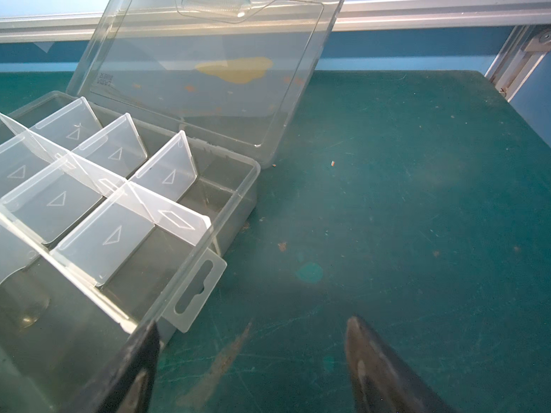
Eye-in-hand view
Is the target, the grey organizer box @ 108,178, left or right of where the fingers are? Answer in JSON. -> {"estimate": "left"}
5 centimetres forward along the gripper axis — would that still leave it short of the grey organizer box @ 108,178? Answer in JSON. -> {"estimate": true}
